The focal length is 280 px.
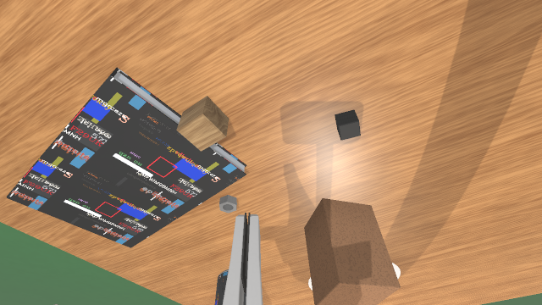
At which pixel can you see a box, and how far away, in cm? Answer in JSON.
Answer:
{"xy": [348, 255], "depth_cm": 28.7}

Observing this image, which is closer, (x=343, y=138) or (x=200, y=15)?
(x=200, y=15)

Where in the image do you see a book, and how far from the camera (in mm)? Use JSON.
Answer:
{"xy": [124, 167], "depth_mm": 272}

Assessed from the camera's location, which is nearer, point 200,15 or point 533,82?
point 200,15

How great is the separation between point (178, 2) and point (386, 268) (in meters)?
0.300

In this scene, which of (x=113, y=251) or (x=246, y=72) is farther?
(x=113, y=251)

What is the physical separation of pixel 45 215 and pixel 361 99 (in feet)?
1.270

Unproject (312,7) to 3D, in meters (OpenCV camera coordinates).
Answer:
(0.029, -0.100, 0.193)

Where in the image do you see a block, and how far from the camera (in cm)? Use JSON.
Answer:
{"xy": [347, 124], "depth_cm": 24.1}

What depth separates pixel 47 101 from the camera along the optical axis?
0.236 m

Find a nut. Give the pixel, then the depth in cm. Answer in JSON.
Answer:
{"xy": [228, 207], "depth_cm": 33.4}

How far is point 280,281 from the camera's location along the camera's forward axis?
0.493 metres

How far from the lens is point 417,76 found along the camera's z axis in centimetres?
23.1

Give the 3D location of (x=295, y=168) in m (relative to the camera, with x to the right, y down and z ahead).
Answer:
(0.026, 0.017, 0.300)

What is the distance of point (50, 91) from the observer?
0.754ft

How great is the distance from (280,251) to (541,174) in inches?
13.10

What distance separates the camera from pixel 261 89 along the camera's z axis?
0.235 m

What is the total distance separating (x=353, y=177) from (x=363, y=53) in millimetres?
143

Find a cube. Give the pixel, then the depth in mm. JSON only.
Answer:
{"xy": [203, 124], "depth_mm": 222}

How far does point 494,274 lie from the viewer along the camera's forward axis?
0.499 meters

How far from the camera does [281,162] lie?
0.963ft

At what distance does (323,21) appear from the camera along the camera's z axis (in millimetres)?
200
